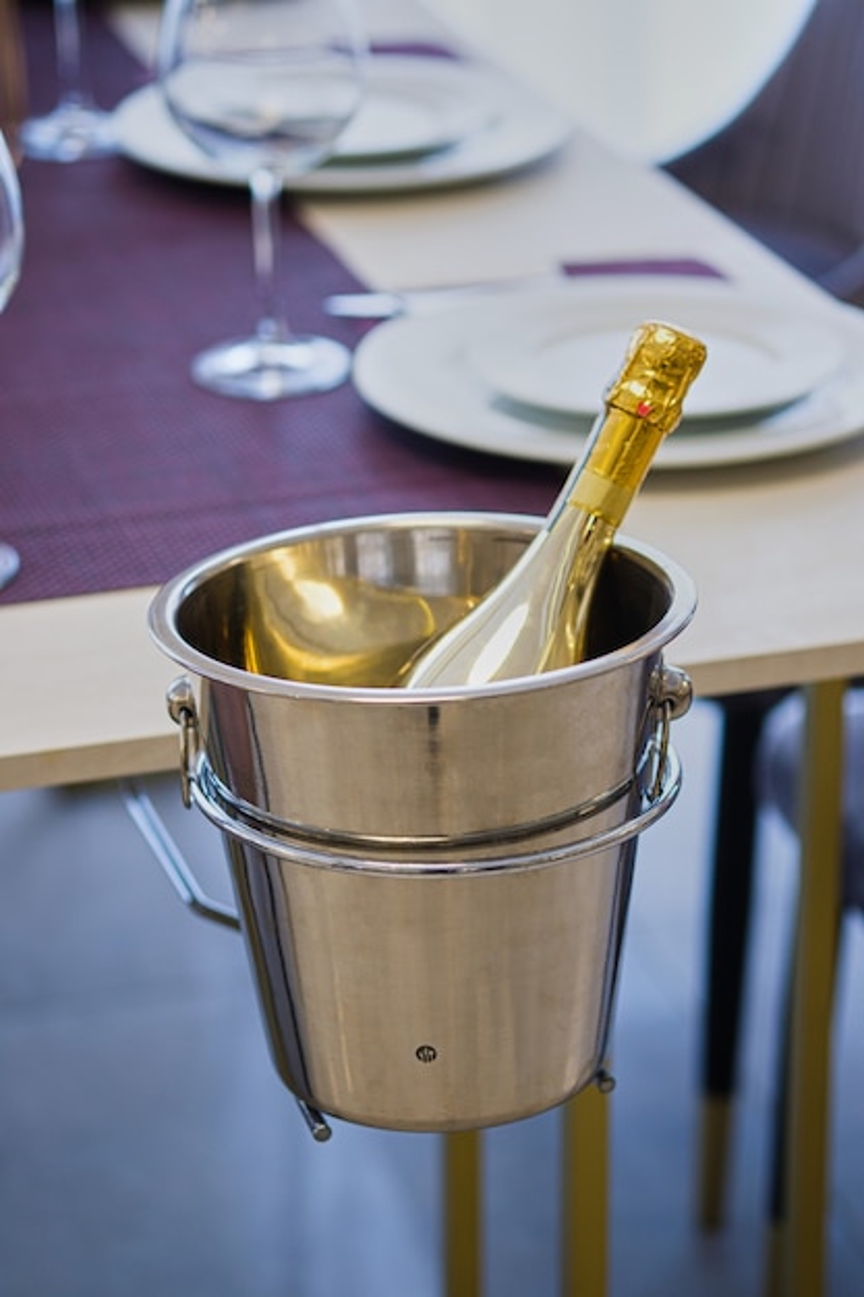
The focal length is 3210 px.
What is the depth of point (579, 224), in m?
2.216
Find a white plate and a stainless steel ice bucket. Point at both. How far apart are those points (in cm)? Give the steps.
White plate: pixel (438, 166), depth: about 229.9 cm
Stainless steel ice bucket: pixel (421, 809), depth: about 118.2 cm
Gap in the image plane: about 40.4 cm
Depth gap = 229.9 - 118.2 = 111.7 cm
Distance = sqrt(gap in the image plane^2 + depth gap^2) = sqrt(40.4^2 + 111.7^2) = 118.8 cm
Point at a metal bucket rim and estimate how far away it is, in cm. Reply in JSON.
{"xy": [405, 697], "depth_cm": 115.6}
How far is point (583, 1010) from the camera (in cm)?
126.8
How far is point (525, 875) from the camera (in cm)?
120.9
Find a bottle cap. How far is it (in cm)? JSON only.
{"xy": [657, 373], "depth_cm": 122.6}
